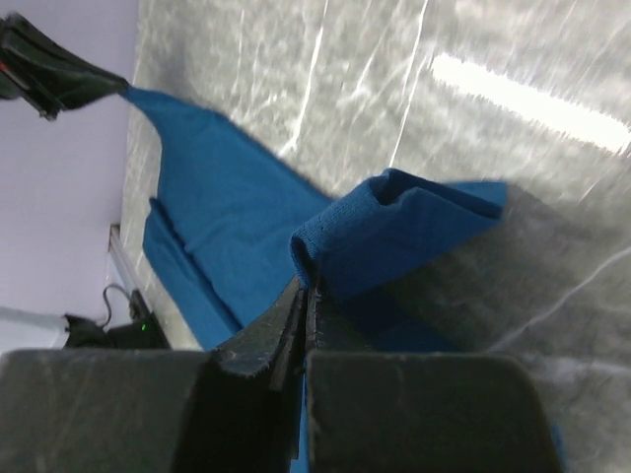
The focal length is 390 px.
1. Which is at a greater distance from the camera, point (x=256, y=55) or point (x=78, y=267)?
point (x=78, y=267)
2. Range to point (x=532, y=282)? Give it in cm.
20.9
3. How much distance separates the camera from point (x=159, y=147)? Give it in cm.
60.4
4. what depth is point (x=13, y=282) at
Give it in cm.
81.0
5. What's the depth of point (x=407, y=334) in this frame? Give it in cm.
26.1
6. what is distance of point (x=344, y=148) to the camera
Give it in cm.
30.6
